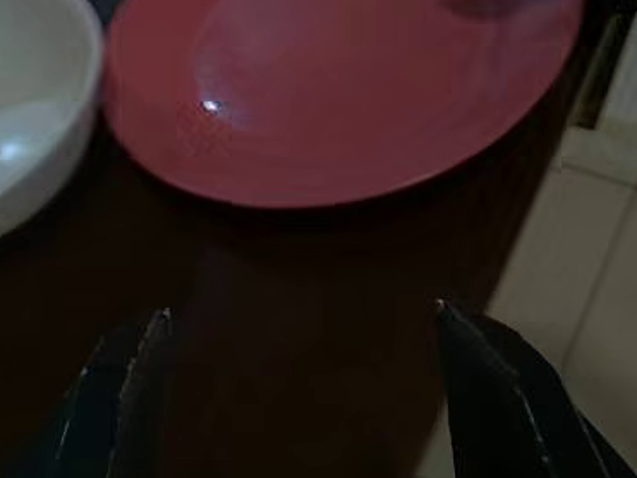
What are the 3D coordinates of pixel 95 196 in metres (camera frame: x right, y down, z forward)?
(-0.089, -0.017, 0.269)

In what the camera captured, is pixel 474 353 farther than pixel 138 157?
No

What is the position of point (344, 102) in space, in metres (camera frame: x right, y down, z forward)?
(0.010, -0.054, 0.278)

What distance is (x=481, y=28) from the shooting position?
282mm

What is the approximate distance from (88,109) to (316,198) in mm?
94

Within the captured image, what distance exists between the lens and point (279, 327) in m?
0.228

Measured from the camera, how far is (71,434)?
7.1cm

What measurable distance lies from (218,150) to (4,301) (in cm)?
9.9

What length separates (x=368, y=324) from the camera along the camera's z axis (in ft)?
0.736

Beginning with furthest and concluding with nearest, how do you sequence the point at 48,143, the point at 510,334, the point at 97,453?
the point at 48,143 → the point at 510,334 → the point at 97,453

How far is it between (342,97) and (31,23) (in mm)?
143

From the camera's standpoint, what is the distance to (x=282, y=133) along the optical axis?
27.4 cm

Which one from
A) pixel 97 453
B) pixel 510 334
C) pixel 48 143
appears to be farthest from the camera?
pixel 48 143

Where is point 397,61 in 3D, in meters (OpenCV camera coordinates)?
(0.031, -0.072, 0.285)

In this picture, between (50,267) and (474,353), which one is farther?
(50,267)

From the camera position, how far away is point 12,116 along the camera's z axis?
29.4 centimetres

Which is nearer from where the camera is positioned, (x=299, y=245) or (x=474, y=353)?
(x=474, y=353)

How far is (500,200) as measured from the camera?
24.4 cm

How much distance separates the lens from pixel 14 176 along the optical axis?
9.36 inches

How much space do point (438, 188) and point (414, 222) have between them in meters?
0.017

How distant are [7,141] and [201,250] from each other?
4.33 inches

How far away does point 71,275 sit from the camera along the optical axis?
0.816 ft
